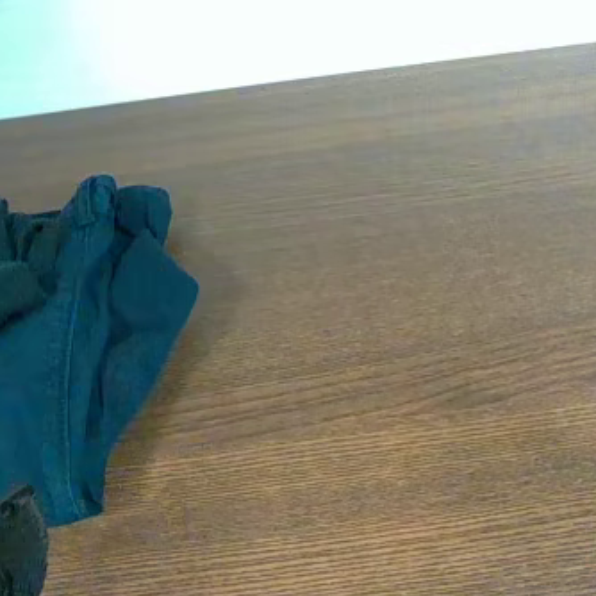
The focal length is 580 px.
Input: In 3D, how far are the fingertips from the cloth at (16, 416)?
Output: My estimate: 0.194 m.
